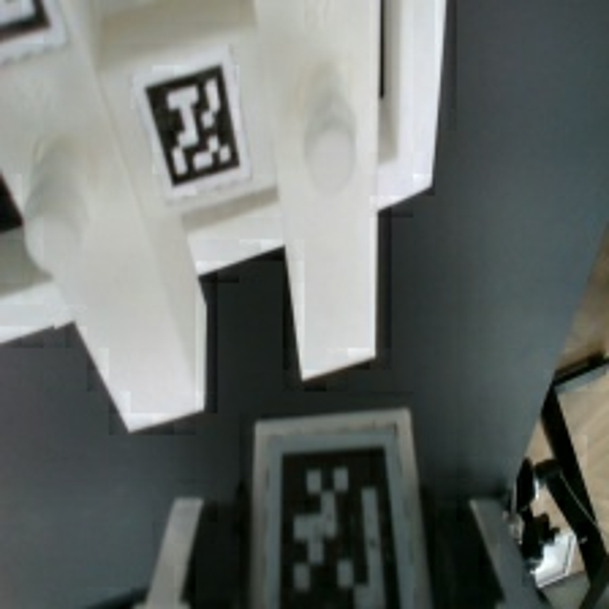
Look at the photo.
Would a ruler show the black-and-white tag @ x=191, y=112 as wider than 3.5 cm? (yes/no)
No.
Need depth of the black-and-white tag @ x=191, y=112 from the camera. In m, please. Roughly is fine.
Estimated at 0.12 m.
